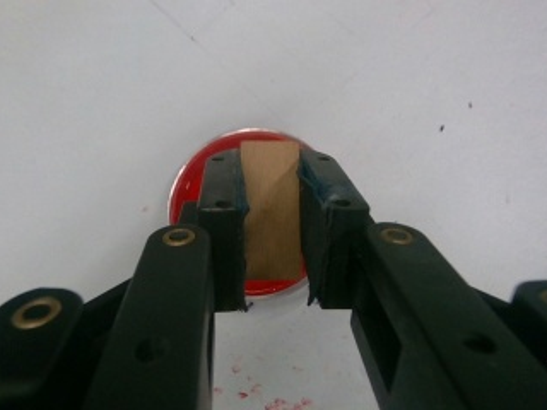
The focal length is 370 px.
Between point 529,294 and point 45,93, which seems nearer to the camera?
point 529,294

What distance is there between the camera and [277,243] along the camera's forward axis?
104mm

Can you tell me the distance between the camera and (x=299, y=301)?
0.569ft

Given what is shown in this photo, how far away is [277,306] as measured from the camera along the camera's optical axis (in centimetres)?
17.3

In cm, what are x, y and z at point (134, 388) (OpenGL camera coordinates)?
(-1.7, -2.3, -4.5)

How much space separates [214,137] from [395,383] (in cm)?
15.1

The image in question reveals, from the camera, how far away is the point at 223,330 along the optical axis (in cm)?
17.3

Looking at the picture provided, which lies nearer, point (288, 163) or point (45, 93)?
point (288, 163)

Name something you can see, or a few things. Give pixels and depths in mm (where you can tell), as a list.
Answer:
- flat block [270, 212]: 104 mm
- glossy red dish [194, 183]

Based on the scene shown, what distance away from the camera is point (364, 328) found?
8.0 centimetres

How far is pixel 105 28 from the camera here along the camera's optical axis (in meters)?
0.21

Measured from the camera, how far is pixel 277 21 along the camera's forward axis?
0.20 metres

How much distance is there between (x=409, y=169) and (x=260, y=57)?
96 millimetres

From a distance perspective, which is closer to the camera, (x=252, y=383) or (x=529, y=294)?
(x=529, y=294)

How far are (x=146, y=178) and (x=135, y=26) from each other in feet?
0.30

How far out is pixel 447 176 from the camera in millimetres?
181

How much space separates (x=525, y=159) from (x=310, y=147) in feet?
0.33

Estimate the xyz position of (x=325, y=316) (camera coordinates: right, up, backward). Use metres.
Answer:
(0.023, -0.051, -0.171)
